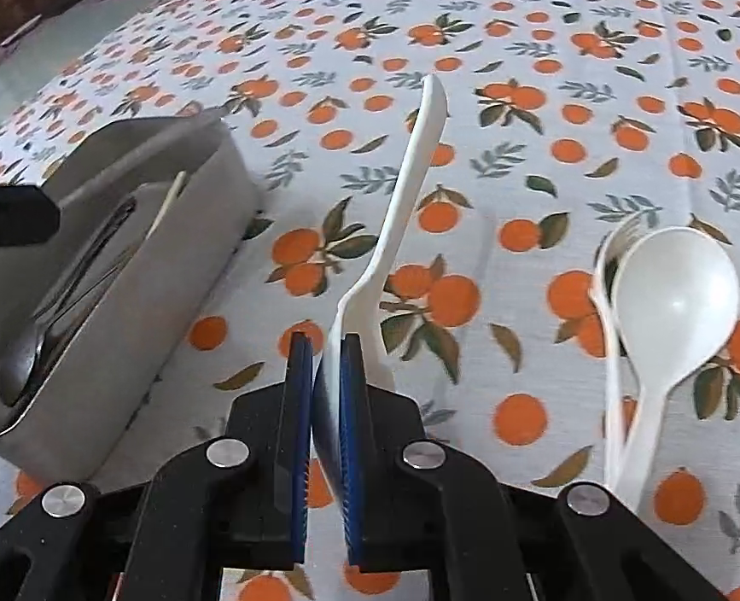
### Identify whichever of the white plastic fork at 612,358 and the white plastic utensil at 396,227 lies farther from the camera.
the white plastic fork

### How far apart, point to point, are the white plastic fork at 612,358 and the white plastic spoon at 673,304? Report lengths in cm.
~3.4 centimetres

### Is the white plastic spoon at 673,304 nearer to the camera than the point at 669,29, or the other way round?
the white plastic spoon at 673,304

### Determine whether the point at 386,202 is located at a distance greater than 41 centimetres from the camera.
no

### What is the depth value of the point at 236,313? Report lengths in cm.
~25.3 centimetres

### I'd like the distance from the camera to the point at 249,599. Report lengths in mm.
~168 millimetres

